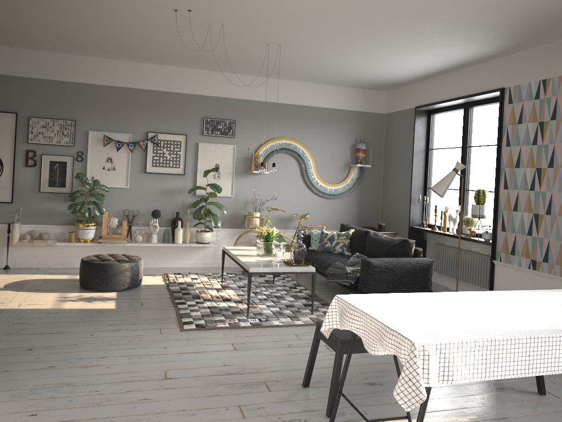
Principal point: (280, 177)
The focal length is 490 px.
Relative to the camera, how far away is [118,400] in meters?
3.01

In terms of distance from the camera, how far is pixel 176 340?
162 inches

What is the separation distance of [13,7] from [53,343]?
3.31 metres

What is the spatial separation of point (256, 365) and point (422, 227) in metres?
4.35

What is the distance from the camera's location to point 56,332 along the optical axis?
418cm

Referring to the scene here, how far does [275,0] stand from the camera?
14.1 feet

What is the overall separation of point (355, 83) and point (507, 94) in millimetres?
2644

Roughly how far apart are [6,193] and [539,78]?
6.79 meters

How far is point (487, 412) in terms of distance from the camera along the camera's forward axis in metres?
3.12

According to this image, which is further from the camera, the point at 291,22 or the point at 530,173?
the point at 530,173

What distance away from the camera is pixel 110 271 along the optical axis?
220 inches

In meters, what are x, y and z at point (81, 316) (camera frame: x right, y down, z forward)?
(-1.92, 1.33, 4.67)

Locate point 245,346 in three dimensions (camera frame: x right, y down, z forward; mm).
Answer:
(-302, 1418, 4074)

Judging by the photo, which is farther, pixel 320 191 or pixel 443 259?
pixel 320 191

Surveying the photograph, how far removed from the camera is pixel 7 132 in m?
6.60

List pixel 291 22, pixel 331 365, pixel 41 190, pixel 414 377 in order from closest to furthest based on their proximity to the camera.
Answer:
pixel 414 377, pixel 331 365, pixel 291 22, pixel 41 190

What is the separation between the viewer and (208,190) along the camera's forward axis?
7.44 meters

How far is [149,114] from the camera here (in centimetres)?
718

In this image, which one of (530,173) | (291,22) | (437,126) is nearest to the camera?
(291,22)

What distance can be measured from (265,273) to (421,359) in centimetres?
301

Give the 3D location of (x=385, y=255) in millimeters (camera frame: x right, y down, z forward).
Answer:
(1261, 940, 5858)

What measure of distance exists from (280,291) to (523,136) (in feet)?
11.0
